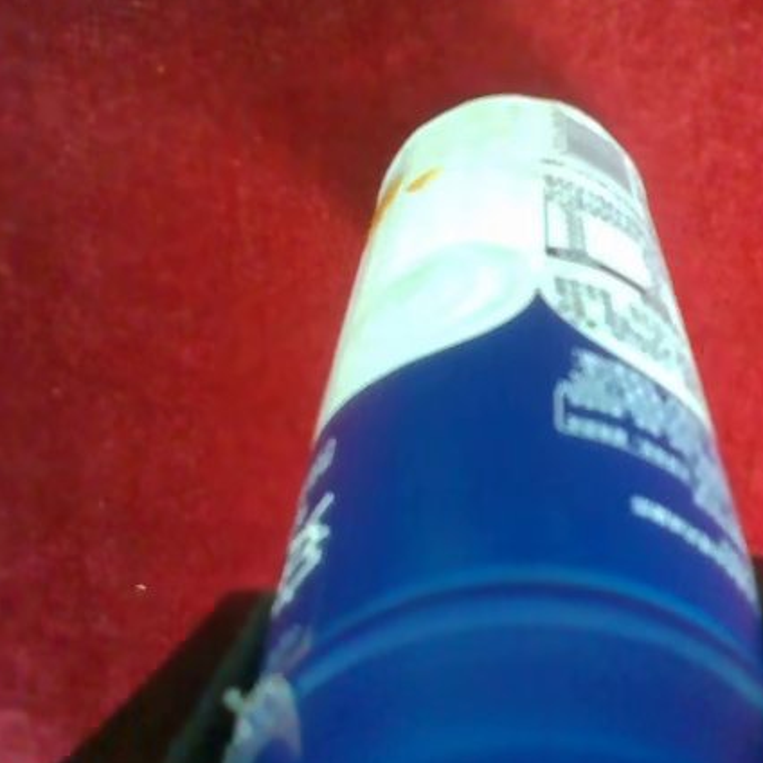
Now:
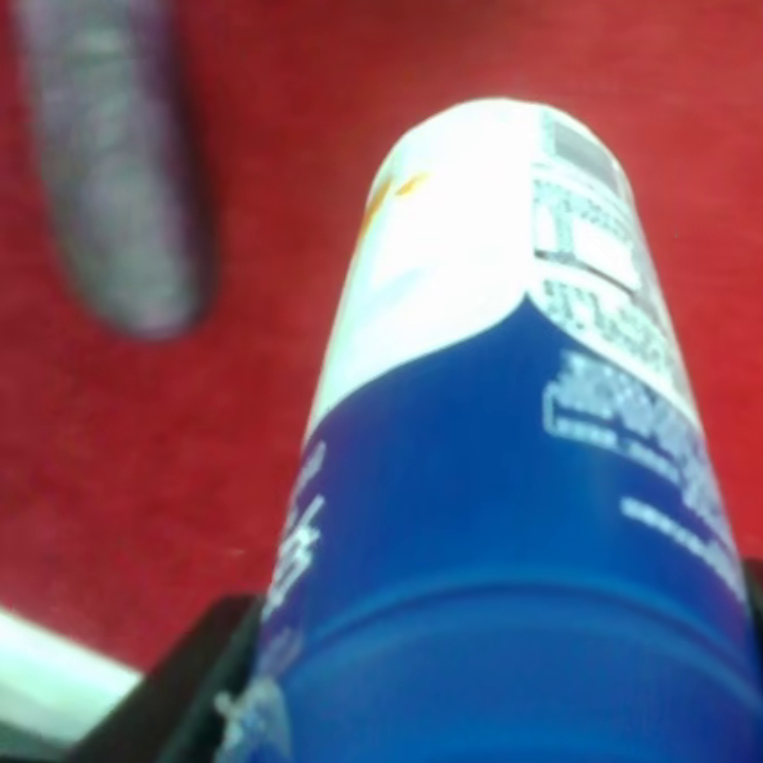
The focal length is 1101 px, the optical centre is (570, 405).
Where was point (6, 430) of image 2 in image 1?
out of view
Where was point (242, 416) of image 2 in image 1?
out of view
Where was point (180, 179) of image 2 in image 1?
out of view
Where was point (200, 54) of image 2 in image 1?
out of view
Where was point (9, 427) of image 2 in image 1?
out of view
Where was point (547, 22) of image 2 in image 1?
out of view
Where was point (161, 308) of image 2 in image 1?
out of view
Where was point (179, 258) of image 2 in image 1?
out of view
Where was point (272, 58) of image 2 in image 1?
out of view
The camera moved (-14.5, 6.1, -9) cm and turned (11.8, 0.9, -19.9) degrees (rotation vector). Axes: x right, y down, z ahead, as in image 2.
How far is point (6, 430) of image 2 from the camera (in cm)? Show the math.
Same point in image 1: out of view, so can't triangulate
Depth by eye ≈ 39.0 cm
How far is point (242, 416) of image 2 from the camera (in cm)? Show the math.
Same point in image 1: out of view, so can't triangulate
Depth by eye ≈ 37.6 cm
